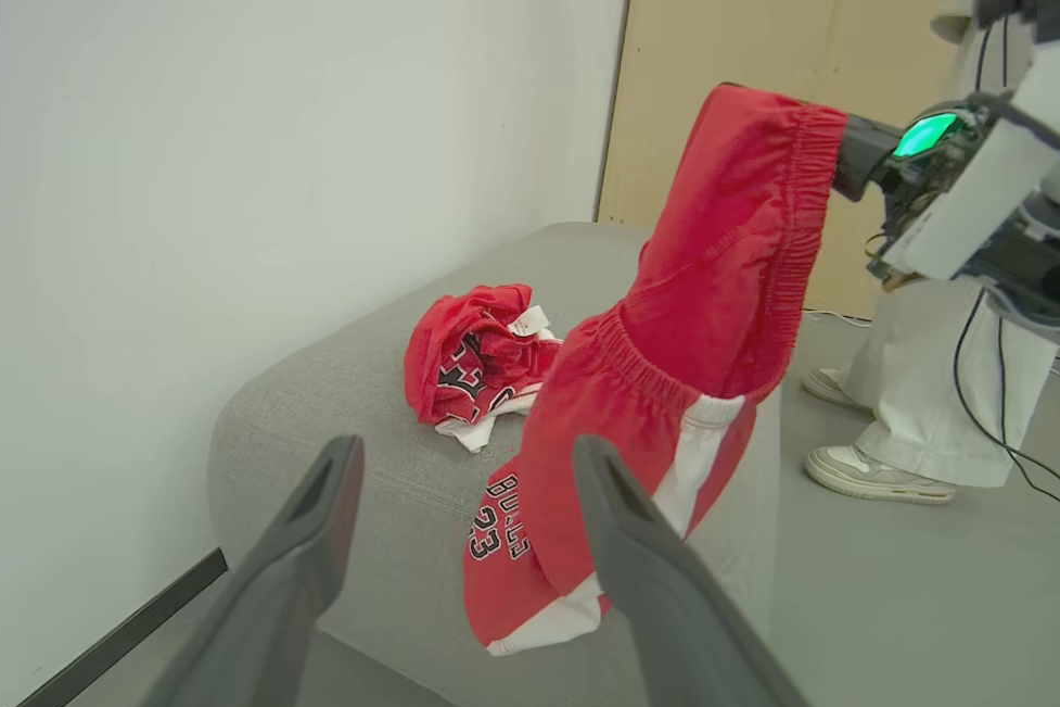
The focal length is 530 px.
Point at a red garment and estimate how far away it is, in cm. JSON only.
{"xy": [668, 367], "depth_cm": 24.9}
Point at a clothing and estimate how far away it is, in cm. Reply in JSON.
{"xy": [924, 438], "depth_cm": 79.0}
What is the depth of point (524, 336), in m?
0.418
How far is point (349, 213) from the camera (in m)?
0.749
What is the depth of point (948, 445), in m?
0.778
